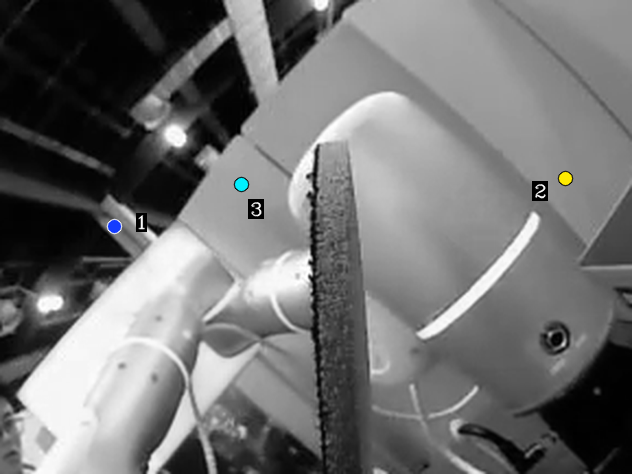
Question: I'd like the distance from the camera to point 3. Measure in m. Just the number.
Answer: 2.04

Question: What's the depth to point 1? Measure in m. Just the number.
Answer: 6.26

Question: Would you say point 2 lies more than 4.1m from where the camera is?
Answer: No.

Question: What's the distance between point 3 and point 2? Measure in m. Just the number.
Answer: 1.44

